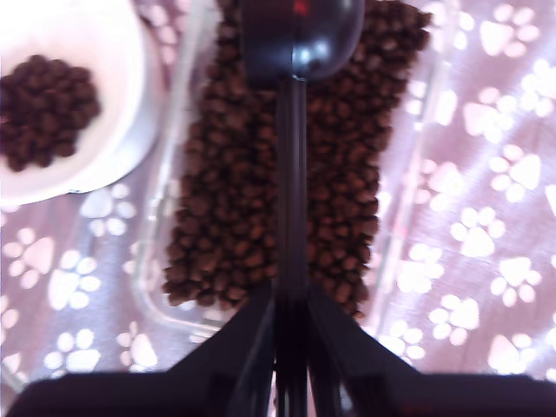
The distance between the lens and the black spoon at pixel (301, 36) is 11.4 centimetres.
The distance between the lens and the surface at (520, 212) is 24.7 centimetres.
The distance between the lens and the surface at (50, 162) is 19.4 centimetres.
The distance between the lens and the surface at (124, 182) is 23.3 centimetres.
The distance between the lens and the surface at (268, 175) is 20.3 centimetres.
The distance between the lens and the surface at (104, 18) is 18.5 centimetres.
